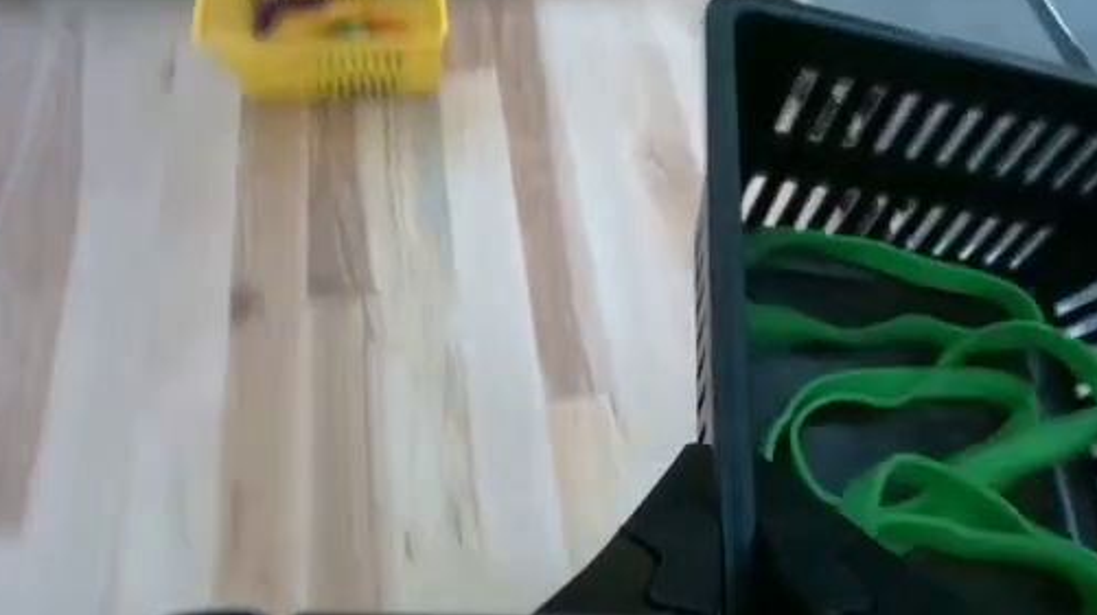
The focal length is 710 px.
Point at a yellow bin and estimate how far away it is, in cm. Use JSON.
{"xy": [379, 64], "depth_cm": 47.4}
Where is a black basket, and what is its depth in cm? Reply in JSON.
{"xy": [1084, 184], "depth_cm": 15.4}
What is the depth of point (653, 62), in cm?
54.8
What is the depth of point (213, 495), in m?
0.370
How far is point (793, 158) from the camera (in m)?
0.155
